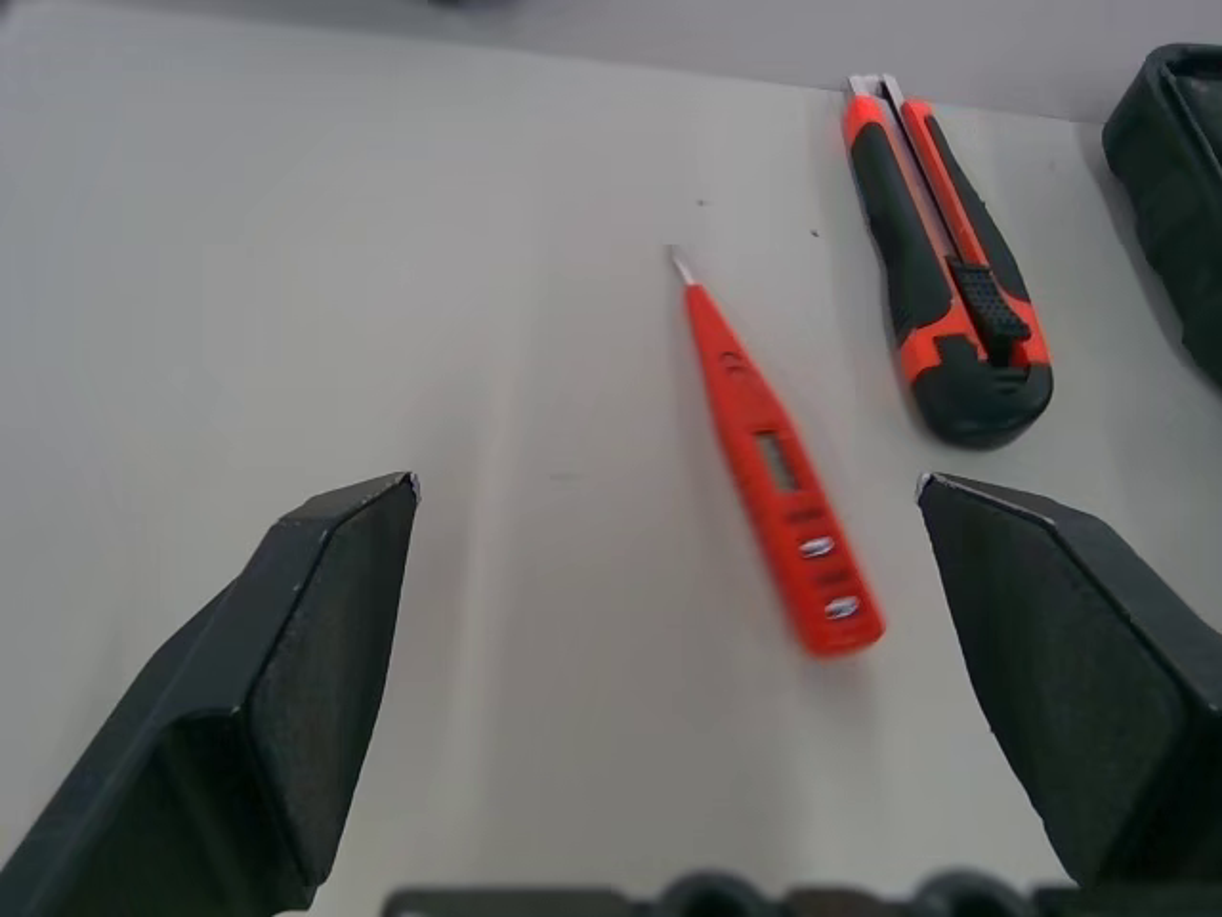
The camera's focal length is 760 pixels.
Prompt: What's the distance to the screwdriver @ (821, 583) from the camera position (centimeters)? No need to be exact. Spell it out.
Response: Sixteen centimetres

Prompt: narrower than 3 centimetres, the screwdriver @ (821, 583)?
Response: Yes

